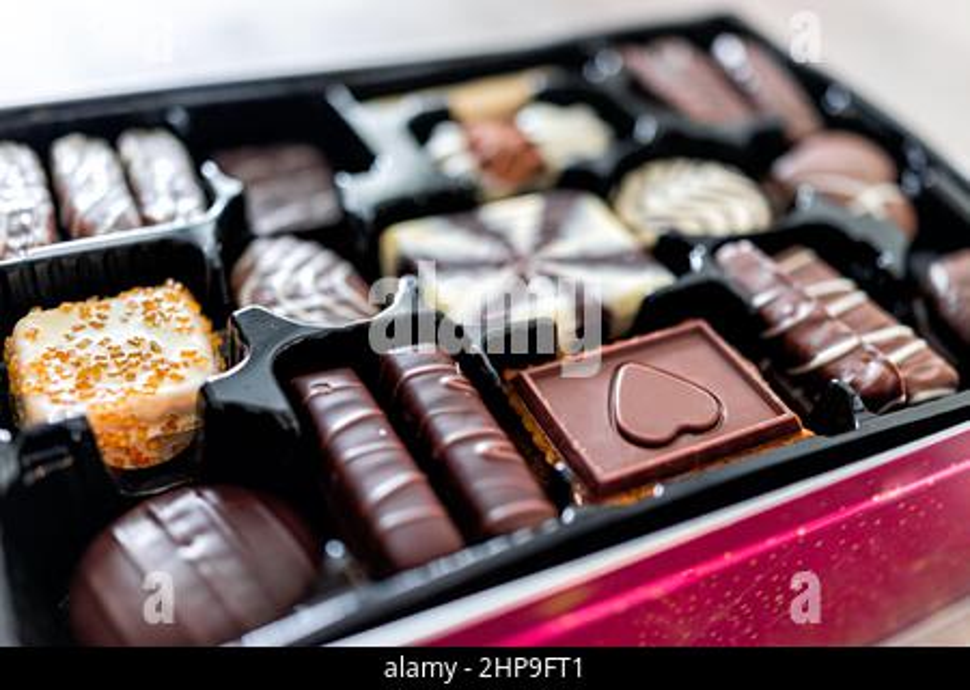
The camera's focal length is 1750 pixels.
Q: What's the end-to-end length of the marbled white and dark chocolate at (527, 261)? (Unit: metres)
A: About 0.04 metres.
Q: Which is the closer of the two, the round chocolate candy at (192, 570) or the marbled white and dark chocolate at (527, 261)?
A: The round chocolate candy is nearer the lens.
